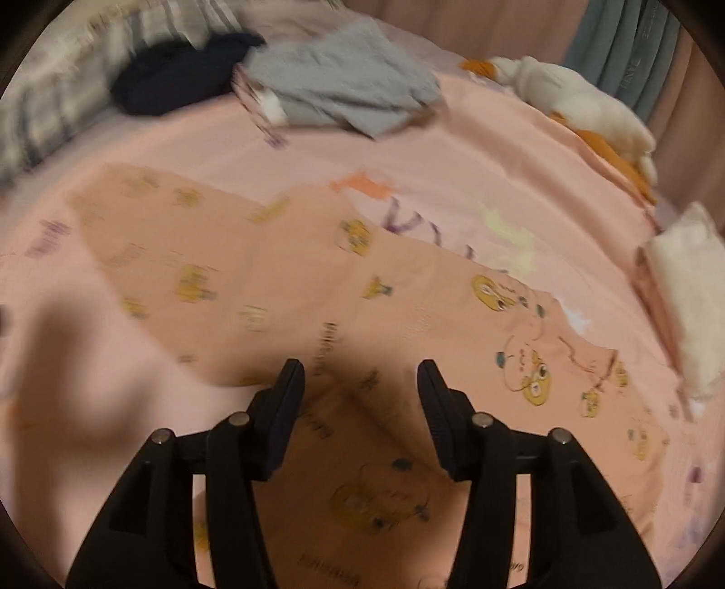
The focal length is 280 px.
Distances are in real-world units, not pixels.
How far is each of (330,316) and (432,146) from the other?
0.287 metres

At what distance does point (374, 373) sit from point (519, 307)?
0.398ft

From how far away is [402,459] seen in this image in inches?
4.62

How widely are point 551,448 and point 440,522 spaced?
3.15 inches

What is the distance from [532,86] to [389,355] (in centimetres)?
77.2

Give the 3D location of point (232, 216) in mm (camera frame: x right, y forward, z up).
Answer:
(-98, 184, 60)

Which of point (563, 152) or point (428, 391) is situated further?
point (563, 152)

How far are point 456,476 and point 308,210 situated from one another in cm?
16.2

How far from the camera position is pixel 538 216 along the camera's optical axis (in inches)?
10.79

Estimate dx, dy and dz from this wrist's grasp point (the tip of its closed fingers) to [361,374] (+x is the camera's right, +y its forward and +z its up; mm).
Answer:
(-3, 5, -2)

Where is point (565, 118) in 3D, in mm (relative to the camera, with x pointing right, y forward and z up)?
(379, 338, 340)

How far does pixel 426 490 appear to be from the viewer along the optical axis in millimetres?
110

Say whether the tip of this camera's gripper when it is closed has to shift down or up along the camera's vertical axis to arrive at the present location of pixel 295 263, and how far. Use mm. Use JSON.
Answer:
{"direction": "up", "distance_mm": 56}

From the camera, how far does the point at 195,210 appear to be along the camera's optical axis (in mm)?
180

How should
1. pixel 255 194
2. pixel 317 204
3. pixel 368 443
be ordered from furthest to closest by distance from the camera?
pixel 255 194 → pixel 317 204 → pixel 368 443

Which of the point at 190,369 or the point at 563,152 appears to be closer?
the point at 190,369

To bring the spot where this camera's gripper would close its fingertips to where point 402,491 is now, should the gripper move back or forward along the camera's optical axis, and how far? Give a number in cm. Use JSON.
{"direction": "back", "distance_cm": 2.1}

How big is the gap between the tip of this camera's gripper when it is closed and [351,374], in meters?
0.009

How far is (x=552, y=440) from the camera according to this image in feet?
0.205

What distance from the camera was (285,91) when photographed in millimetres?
254

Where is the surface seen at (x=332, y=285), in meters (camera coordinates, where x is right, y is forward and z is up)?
(-0.018, 0.157, 0.007)

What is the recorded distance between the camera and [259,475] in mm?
60

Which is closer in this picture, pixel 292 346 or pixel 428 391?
pixel 428 391

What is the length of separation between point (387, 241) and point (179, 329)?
14.3 centimetres

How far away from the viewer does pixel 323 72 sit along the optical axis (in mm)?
272

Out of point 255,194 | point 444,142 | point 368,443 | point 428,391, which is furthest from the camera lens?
point 444,142

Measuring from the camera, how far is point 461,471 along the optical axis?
6.3cm
